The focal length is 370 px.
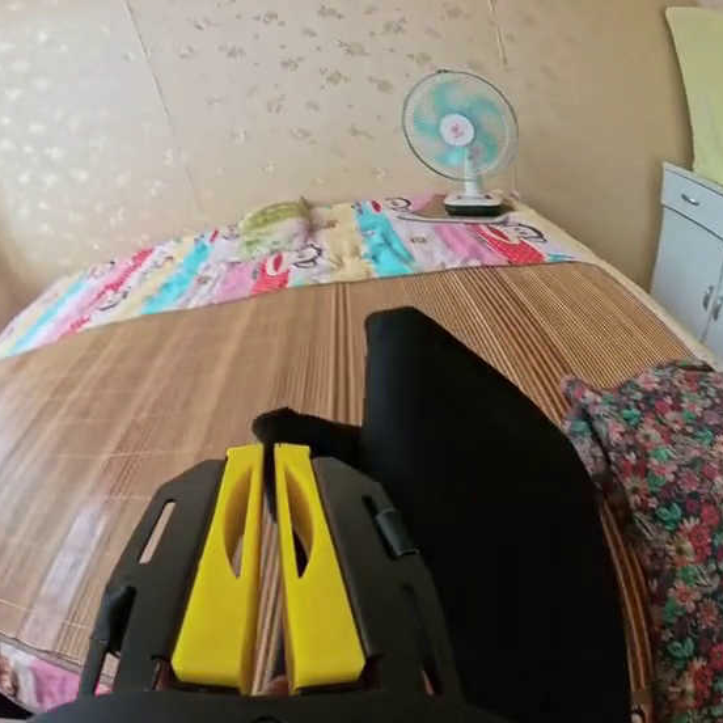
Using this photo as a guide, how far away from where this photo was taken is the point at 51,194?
1233 millimetres

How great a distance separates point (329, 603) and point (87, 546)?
0.43m

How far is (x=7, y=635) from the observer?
7.69 inches

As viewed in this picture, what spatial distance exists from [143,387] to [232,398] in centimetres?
20.2

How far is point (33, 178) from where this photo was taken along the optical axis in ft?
3.86

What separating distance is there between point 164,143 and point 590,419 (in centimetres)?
161.2

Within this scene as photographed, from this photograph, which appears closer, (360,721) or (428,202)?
(360,721)

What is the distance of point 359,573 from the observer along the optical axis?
69 millimetres

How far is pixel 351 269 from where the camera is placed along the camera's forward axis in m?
0.89

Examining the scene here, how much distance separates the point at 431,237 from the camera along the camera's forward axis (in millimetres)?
1020

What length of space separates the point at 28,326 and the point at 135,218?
0.65 metres

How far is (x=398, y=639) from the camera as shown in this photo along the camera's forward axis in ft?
0.18

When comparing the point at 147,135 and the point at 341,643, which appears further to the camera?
the point at 147,135

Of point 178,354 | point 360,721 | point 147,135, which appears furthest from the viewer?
point 147,135

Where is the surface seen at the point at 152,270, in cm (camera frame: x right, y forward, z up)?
(-71.5, 116.9, 36.0)

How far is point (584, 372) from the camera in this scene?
0.51m

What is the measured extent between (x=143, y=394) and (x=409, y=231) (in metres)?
0.86

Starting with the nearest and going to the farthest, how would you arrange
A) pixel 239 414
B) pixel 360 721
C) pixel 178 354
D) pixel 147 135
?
pixel 360 721 → pixel 239 414 → pixel 178 354 → pixel 147 135

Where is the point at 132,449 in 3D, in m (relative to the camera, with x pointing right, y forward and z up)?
(-0.325, 0.444, -0.116)

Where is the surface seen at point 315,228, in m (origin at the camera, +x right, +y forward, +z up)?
(-0.137, 1.209, 0.446)

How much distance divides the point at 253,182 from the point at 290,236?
0.44 m

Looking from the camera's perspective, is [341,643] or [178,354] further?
[178,354]

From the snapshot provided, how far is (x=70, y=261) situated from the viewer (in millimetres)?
1405
